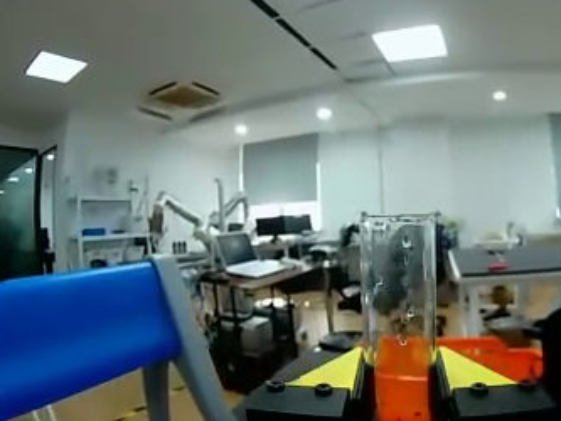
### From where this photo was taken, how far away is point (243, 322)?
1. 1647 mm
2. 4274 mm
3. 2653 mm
3

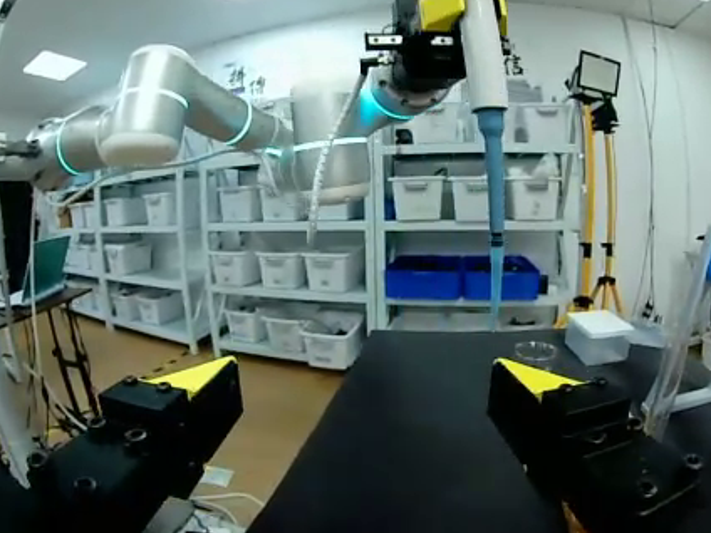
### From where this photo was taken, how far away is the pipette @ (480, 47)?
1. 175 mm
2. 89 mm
1

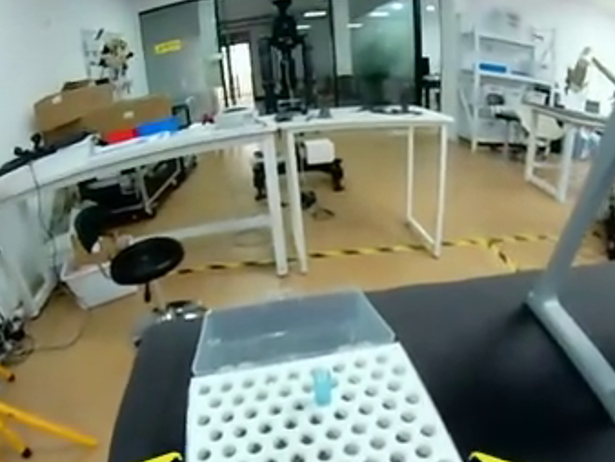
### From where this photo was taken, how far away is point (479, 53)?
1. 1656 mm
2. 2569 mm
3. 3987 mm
3

